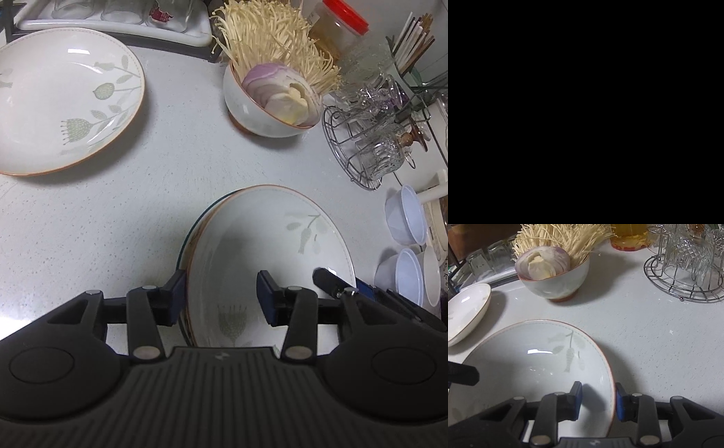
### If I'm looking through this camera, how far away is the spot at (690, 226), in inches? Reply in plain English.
About 7.4 inches.

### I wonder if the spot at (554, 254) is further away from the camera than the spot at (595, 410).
yes

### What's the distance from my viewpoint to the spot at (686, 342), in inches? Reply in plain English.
Approximately 8.1 inches.

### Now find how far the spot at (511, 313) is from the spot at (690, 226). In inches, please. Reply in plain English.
I'd say 12.6 inches.

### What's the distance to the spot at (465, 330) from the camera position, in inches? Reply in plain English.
10.5 inches.

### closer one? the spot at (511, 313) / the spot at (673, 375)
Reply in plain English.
The spot at (673, 375), it seems.

